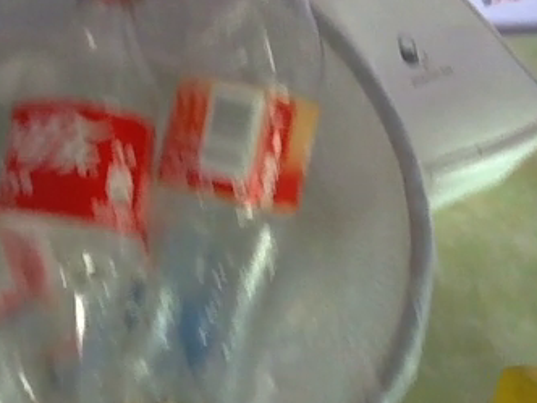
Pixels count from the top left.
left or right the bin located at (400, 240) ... right
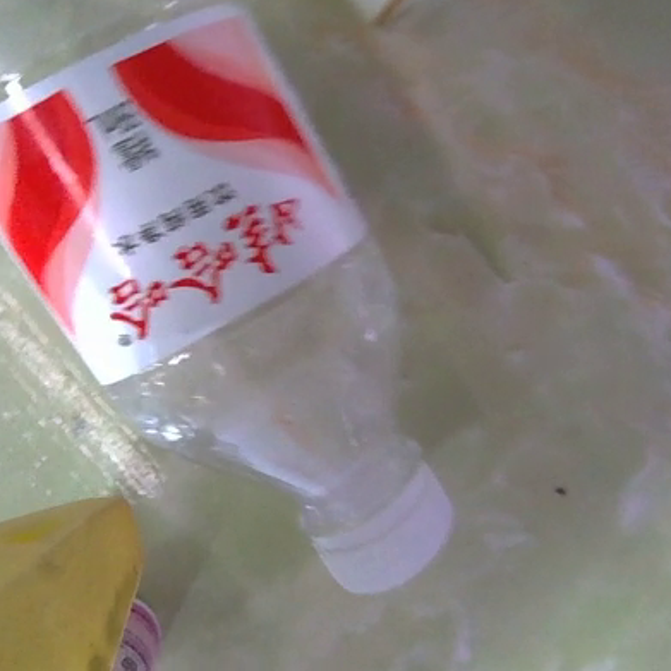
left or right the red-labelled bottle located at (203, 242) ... left
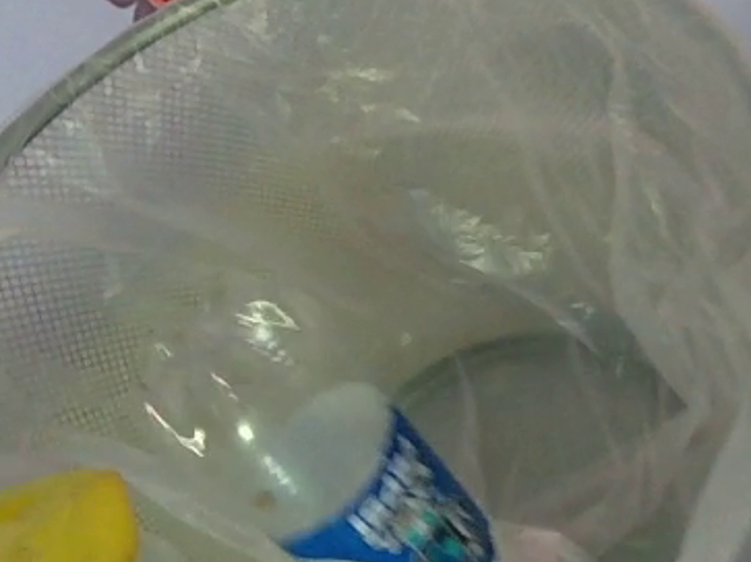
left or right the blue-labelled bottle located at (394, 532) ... left
